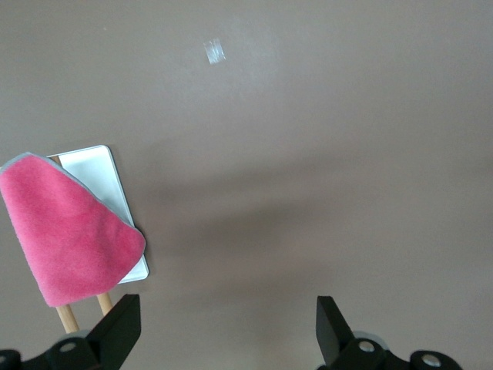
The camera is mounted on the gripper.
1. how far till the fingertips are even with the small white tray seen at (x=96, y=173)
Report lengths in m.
0.321 meters
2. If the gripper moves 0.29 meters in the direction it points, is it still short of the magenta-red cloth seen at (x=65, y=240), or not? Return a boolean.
False
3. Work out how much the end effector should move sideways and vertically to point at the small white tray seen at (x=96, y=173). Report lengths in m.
Left: 0.236 meters and up: 0.058 meters
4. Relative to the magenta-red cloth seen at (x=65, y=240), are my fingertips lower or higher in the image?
Lower
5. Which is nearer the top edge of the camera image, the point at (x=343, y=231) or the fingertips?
The point at (x=343, y=231)
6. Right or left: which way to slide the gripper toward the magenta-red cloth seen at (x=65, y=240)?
Left
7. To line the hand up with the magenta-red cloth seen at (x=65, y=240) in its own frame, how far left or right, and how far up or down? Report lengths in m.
Left: 0.227 meters and down: 0.024 meters
